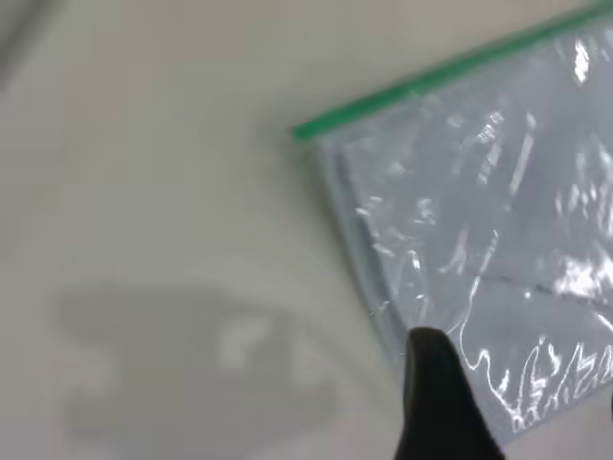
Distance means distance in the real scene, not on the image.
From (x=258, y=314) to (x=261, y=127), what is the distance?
0.344 feet

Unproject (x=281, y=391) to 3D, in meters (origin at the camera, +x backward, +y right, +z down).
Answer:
(-0.341, -0.019, 0.090)

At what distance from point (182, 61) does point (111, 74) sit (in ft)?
0.122

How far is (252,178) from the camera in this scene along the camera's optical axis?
0.326 metres

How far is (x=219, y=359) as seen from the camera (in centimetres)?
32.7

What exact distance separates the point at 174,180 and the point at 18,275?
9.0cm

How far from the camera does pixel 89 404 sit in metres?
0.306

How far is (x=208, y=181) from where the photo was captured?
0.320 m

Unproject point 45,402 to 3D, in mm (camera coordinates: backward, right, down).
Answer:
(-301, -136, 84)

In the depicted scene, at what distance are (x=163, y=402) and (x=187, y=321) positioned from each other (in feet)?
0.153

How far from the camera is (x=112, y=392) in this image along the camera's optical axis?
0.310m

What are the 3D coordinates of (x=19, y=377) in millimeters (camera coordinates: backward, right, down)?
(-298, -147, 71)

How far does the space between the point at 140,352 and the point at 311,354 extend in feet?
0.316

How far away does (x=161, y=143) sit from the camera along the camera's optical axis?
0.313 meters

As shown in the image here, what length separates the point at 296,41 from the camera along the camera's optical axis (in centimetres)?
33.5

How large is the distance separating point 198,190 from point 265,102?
0.062 metres

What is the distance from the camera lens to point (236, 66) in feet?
1.067

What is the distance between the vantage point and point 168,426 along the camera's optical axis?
0.324 m
